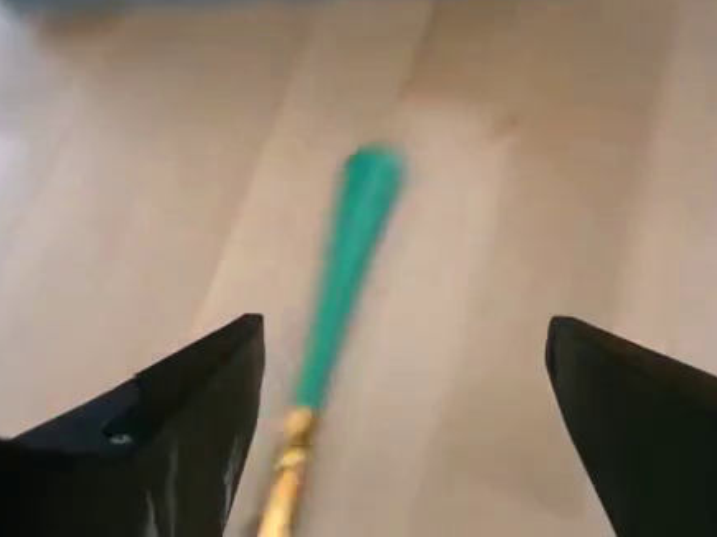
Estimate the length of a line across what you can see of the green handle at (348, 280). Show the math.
Actual span ≈ 10.2 cm
Edge pixels: (320, 405), (379, 145)
Span in the image = √((379 - 320)² + (405 - 145)²) = 267 px
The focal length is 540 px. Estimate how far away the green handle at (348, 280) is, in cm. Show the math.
Distance from the camera = focal length · actual span / span in the image = 540 · 10.2 / 267 = 20.6 cm
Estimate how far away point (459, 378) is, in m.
0.181
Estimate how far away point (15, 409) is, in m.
0.202
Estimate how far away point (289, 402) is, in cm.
18.7
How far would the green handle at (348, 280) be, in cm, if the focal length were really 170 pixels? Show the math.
Distance from the camera = focal length · actual span / span in the image = 170 · 10.2 / 267 = 6.5 cm
